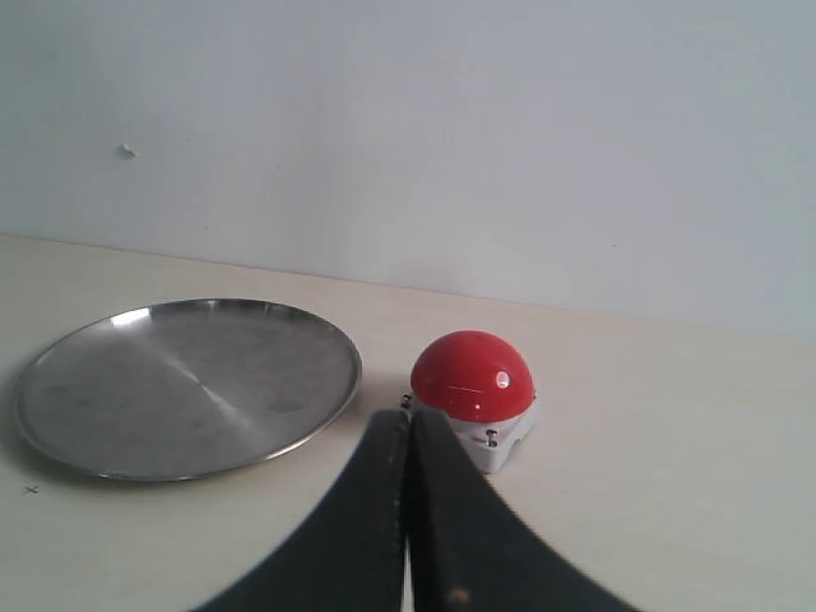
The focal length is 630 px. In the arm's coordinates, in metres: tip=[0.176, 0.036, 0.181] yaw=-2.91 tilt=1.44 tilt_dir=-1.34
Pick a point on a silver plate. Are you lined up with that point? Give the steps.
Silver plate: at (184, 384)
Where the gripper would land if lowered vertically: below the image
Offset right in the image ≈ -0.166 m
Offset up in the image ≈ 0.322 m
Image right, in the arm's axes = (cos(yaw), sin(yaw)) = (cos(-2.91), sin(-2.91)) = (-0.973, -0.230)
Image up, in the arm's axes = (-sin(yaw), cos(yaw)) = (0.230, -0.973)
Move = offset right · image right + offset up · image up = -0.166 · (-0.973, -0.230) + 0.322 · (0.230, -0.973) = (0.236, -0.275) m
Target = tip + move = (0.176, 0.036) + (0.236, -0.275) = (0.412, -0.239) m
Distance to move = √(0.236² + (-0.275)²) = 0.362 m
Lined up (within 0.02 m)? 0.362 ≥ 0.02, so no
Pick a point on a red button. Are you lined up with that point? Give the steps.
Red button: at (472, 375)
Where the gripper would land if lowered vertically: below the image
Offset right in the image ≈ 0.055 m
Offset up in the image ≈ 0.261 m
Image right, in the arm's axes = (cos(yaw), sin(yaw)) = (cos(-2.91), sin(-2.91)) = (-0.973, -0.230)
Image up, in the arm's axes = (-sin(yaw), cos(yaw)) = (0.230, -0.973)
Move = offset right · image right + offset up · image up = 0.055 · (-0.973, -0.230) + 0.261 · (0.230, -0.973) = (0.007, -0.267) m
Target = tip + move = (0.176, 0.036) + (0.007, -0.267) = (0.183, -0.231) m
Distance to move = √(0.007² + (-0.267)²) = 0.267 m
Lined up (within 0.02 m)? 0.267 ≥ 0.02, so no
